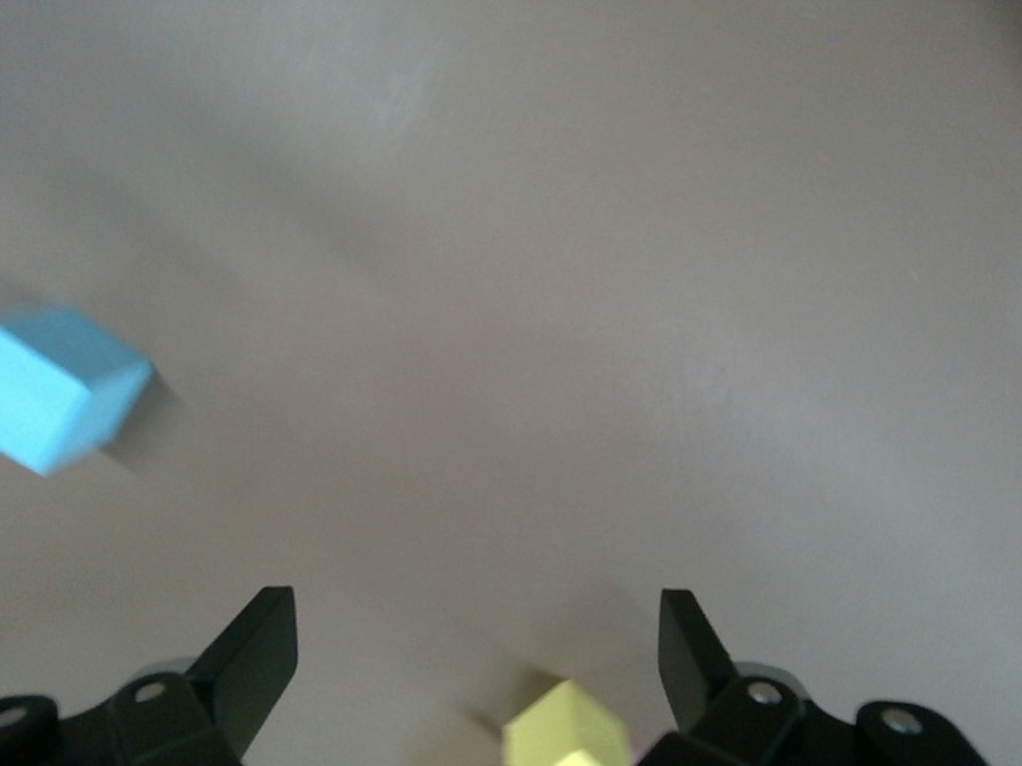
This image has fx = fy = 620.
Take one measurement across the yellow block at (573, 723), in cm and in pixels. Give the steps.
True size ≈ 8.2 cm
Edge pixels: (508, 723), (621, 723)
Size in pixels = 621 − 508 = 113 px
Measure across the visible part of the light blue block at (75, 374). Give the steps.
True size ≈ 8.6 cm
Edge pixels: (75, 311), (75, 457)
Size in pixels = 457 − 311 = 146 px
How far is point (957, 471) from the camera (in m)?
0.407
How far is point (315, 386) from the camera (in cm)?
38.2
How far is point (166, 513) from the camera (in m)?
0.402
